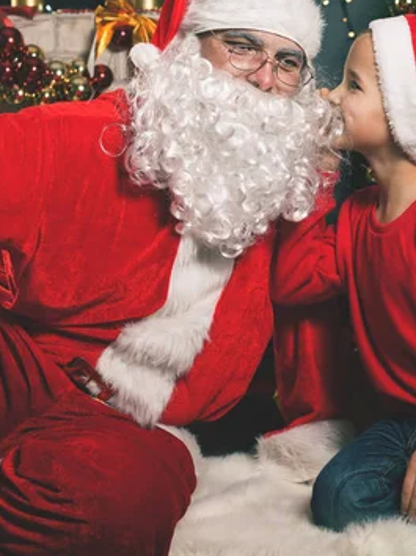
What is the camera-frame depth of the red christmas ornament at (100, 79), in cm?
367.8
